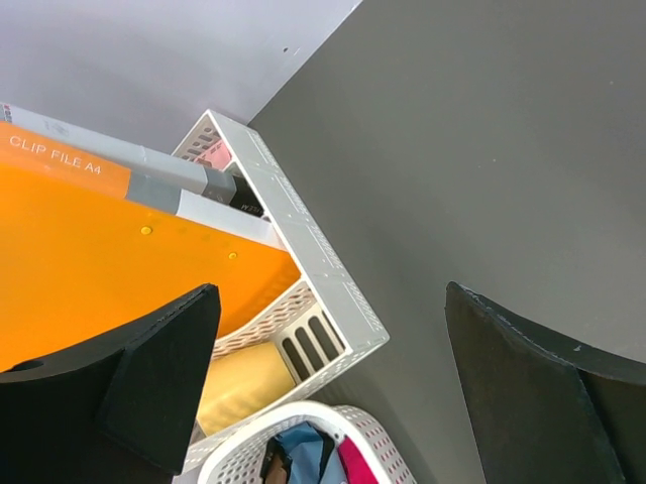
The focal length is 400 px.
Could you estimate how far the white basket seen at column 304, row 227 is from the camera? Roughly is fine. roughly 17 inches
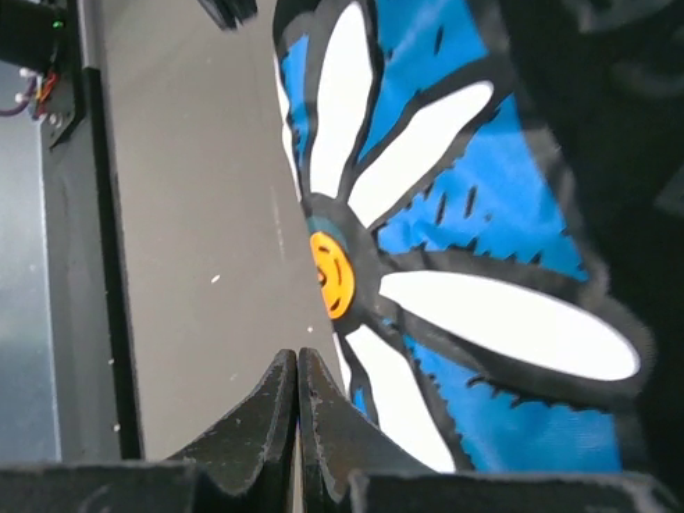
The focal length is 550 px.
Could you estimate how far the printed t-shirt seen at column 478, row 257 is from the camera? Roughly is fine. roughly 7 inches
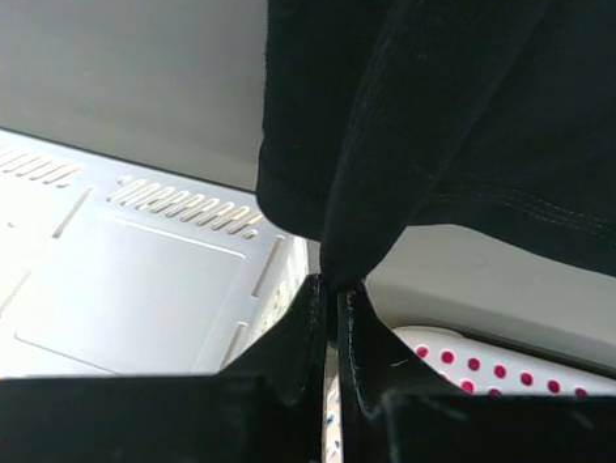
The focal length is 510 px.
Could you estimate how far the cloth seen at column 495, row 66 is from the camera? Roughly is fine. roughly 4 inches
